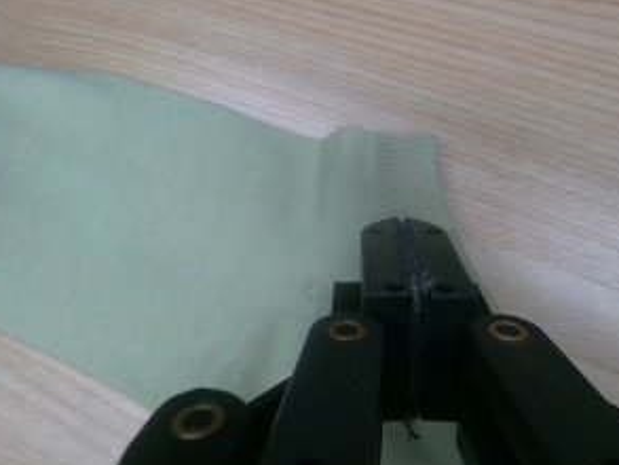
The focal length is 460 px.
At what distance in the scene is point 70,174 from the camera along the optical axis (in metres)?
0.14

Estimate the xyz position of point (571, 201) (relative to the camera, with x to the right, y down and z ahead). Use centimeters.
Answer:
(6.7, -0.8, 11.2)

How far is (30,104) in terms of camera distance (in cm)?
13.8

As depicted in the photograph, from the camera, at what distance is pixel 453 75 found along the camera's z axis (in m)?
0.13

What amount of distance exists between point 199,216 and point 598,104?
11.3cm

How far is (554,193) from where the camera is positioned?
4.47 inches

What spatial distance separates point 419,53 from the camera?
5.20 inches

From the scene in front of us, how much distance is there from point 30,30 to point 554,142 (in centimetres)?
16.5

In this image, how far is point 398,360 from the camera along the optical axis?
7.5cm

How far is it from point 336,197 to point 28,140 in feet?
0.29

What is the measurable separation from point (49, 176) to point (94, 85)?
0.101ft

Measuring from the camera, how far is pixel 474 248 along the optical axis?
4.43 inches

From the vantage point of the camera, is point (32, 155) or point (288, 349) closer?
point (288, 349)

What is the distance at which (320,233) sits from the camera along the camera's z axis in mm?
120

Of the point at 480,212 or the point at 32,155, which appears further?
the point at 32,155

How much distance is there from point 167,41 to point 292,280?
8.7 centimetres

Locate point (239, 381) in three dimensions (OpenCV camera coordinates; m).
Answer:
(-0.016, 0.035, 0.110)

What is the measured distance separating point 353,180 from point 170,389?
0.07 metres

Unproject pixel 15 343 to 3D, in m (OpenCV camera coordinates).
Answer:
(-0.075, 0.029, 0.125)

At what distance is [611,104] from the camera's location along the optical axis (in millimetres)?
118
